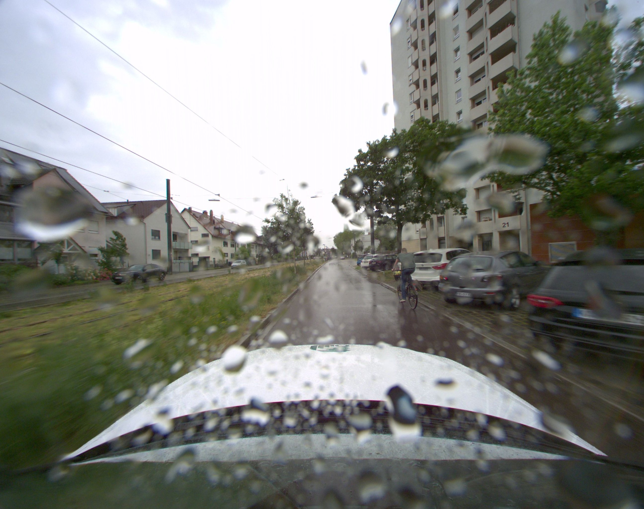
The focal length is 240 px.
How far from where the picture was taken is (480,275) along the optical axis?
19.4 feet

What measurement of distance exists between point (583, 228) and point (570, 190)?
14.5 ft

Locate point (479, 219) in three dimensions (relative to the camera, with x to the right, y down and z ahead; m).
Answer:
(17.87, -3.84, 28.14)

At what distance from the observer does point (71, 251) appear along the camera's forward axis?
21.2m

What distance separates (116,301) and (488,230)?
32014mm

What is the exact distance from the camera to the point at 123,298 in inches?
424

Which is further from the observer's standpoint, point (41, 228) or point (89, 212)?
point (89, 212)

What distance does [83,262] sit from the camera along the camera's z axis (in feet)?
78.2

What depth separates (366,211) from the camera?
58.4 ft

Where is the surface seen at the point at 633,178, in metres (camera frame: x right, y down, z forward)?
(10.94, -2.62, 8.58)

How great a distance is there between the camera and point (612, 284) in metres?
2.73

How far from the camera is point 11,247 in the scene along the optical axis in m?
19.0

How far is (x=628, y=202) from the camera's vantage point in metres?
8.45

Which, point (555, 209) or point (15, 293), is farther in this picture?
point (15, 293)

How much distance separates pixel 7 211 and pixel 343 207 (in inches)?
1044

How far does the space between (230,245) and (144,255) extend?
2627cm

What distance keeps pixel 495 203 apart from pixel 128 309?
3121 cm

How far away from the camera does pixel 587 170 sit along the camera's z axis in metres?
8.43

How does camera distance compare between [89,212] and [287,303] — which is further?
[89,212]

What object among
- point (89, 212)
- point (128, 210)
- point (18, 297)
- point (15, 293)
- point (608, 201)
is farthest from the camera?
point (128, 210)

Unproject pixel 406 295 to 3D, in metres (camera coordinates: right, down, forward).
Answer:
(2.27, 1.19, 6.82)

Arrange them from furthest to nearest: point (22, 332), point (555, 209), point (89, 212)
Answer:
1. point (89, 212)
2. point (555, 209)
3. point (22, 332)

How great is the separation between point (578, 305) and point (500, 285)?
2.92 m
